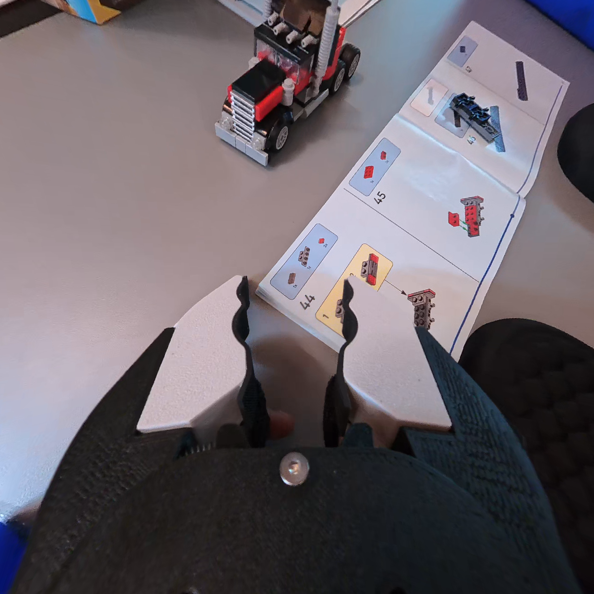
1. How far away from the viewer does point (368, 176) sit? (Unit: centimetres)
approx. 18.4 centimetres
2. Let me know the depth of the grey desk at pixel (112, 208). (Unit: centimetres)
approx. 14.5 centimetres
3. What is the depth value of the built red-and-black truck at pixel (286, 93)? (Unit: centimetres)
approx. 15.0 centimetres
